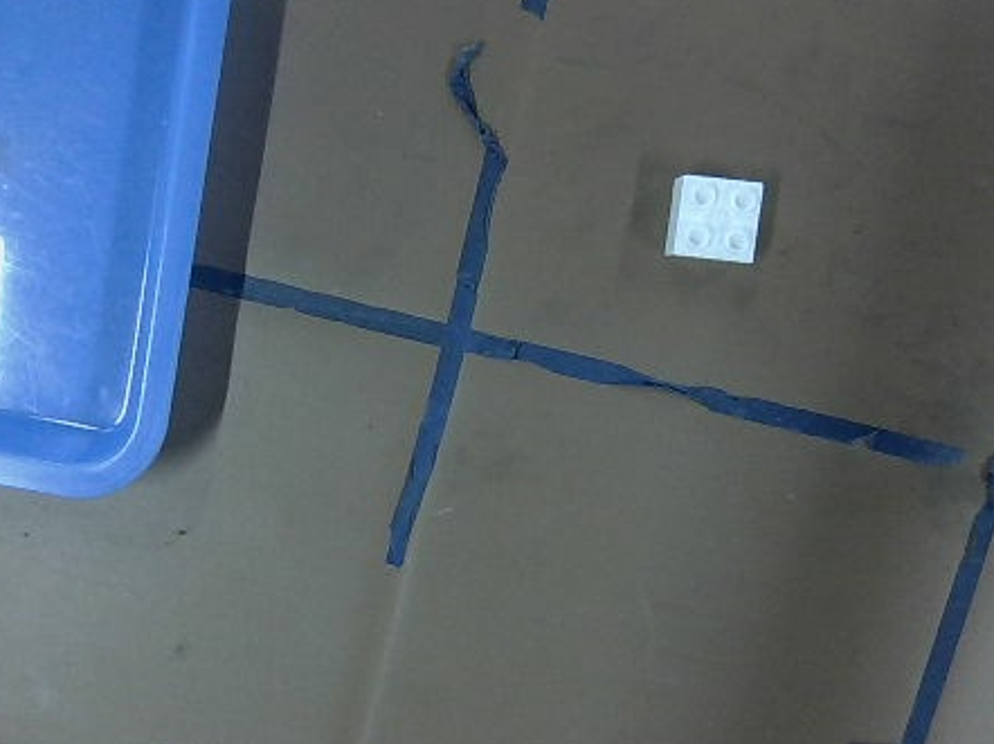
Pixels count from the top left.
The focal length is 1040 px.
the white block at column 716, row 212 physical width = 1.4 inches.
the white block at column 716, row 212 depth estimate = 16.0 inches.
